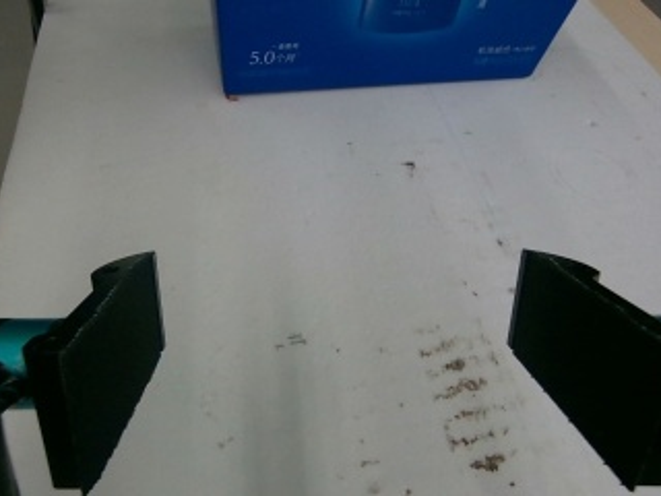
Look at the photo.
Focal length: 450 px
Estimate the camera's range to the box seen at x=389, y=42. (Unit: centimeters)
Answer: That's 31.6 centimeters.
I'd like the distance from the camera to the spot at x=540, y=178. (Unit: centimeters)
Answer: I'd say 31.5 centimeters.
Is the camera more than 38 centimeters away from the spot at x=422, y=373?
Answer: No
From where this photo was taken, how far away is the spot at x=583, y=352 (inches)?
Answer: Approximately 3.4 inches.
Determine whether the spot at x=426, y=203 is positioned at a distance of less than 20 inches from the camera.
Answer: Yes
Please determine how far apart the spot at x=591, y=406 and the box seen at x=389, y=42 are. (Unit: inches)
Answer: Around 11.3 inches, point to point.
